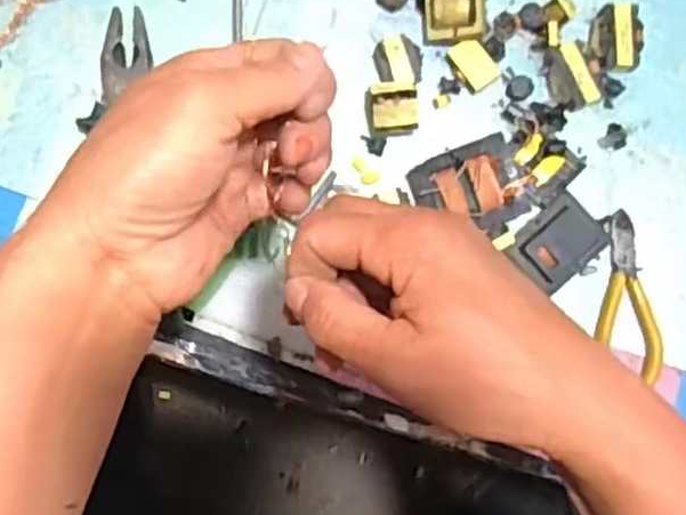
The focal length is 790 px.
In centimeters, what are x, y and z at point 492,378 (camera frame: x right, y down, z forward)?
(4.9, 4.0, 26.7)

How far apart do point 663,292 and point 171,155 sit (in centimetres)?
35.4

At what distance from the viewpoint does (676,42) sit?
0.512 metres

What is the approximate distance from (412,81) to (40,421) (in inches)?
12.59

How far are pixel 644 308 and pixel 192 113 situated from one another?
1.117ft

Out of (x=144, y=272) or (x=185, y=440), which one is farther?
(x=185, y=440)

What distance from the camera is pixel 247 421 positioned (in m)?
0.744

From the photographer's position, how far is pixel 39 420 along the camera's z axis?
24.7cm

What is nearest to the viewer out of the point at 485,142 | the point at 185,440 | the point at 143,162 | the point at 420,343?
the point at 143,162

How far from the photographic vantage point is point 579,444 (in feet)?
0.886

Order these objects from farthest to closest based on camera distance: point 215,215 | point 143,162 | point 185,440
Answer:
1. point 185,440
2. point 215,215
3. point 143,162

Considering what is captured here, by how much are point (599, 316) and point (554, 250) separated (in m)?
0.053

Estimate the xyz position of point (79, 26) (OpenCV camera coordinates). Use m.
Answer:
(-0.168, -0.146, 0.487)

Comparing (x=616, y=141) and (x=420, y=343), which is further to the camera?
(x=616, y=141)

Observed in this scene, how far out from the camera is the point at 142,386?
0.753 metres

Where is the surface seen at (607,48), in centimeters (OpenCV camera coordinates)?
(16.4, -13.1, 50.1)

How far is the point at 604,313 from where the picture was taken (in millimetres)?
492

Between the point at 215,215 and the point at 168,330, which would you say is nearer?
the point at 215,215

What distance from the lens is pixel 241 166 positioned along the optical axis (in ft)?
1.018

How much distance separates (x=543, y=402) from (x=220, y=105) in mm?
144

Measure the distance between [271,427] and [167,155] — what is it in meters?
0.539

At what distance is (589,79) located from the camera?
0.490 metres

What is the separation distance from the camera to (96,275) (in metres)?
0.250
